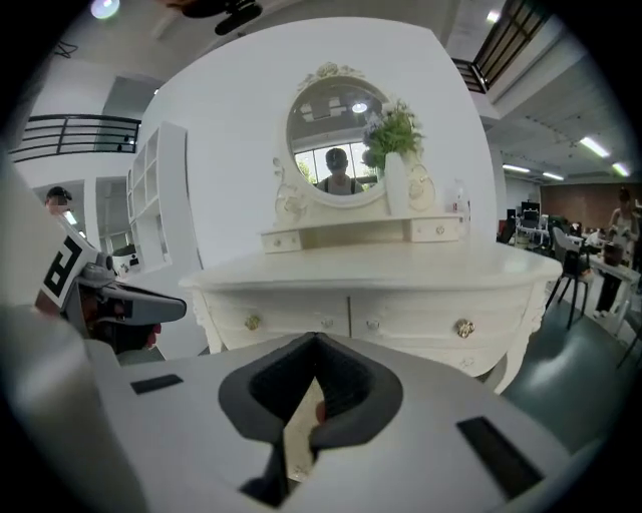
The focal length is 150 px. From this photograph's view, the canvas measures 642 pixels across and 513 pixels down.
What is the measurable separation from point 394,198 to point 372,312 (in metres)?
0.388

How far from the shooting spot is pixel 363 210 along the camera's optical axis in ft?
1.819

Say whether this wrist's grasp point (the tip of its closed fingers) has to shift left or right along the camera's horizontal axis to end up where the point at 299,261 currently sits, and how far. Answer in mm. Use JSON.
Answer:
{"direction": "left", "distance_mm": 43}

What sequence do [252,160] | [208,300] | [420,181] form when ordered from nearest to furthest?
[208,300] → [420,181] → [252,160]

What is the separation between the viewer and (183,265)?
89.3 centimetres

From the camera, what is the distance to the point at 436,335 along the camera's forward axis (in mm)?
214

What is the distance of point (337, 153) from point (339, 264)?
1.610 ft

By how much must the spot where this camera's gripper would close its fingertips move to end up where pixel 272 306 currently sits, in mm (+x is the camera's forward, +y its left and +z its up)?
(185, 85, -40)

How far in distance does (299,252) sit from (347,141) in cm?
48.8

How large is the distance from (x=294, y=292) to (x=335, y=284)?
7.8cm

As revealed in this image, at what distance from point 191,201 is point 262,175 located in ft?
2.368

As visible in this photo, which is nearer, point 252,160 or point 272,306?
point 272,306

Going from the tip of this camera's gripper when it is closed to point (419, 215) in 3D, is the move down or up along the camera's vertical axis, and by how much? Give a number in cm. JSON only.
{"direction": "up", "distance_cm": 18.8}

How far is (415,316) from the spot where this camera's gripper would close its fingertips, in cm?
21.2

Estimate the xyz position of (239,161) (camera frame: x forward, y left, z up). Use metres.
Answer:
(0.650, 0.407, 0.509)

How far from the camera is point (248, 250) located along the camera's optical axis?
78.7 cm

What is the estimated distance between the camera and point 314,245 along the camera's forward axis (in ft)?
1.999

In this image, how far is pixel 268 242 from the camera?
0.568 metres

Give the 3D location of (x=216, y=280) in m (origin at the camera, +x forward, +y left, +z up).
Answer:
(0.324, 0.246, -0.048)

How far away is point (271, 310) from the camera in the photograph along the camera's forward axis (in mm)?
296

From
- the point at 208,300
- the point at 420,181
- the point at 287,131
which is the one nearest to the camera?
the point at 208,300

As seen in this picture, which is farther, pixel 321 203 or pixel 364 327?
pixel 321 203

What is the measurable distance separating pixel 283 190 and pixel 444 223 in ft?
2.038

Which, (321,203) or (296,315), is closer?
(296,315)

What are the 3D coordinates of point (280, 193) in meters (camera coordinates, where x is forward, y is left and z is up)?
(0.621, 0.165, 0.290)

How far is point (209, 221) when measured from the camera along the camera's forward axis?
85.0cm

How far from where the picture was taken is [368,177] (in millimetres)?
530
